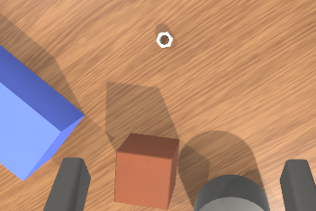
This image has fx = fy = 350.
How far forward of the tool tip is the block at (146, 170), along the tool axis?
Answer: 1.8 inches from the fingertips.
How far forward of the tool tip is the nut at (159, 41), along the tool axis?
Answer: 4.6 inches from the fingertips.
What side-to-side motion aligns the claw with the block at (146, 170)?
Answer: Should be 1.0 inches to the left.
Within 0.5 inches, is the end effector aimed at the nut at (159, 41)? Reply YES or NO.
Answer: NO.
